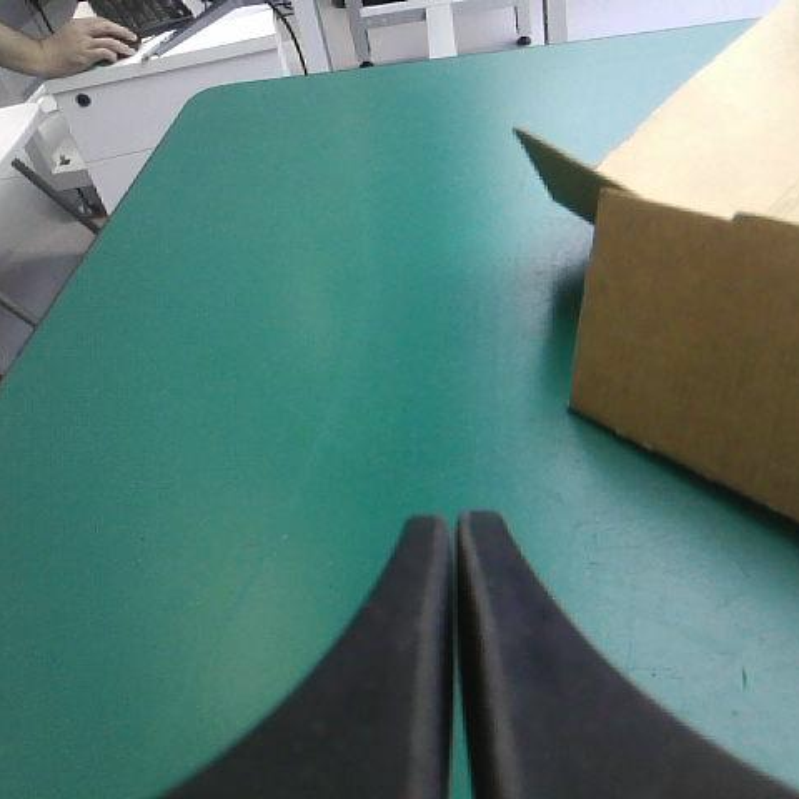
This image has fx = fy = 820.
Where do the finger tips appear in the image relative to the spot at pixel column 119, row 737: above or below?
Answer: Above.
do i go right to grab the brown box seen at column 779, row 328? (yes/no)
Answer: Yes.
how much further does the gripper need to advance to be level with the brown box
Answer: 166 mm.
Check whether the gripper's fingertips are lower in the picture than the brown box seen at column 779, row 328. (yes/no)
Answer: Yes.
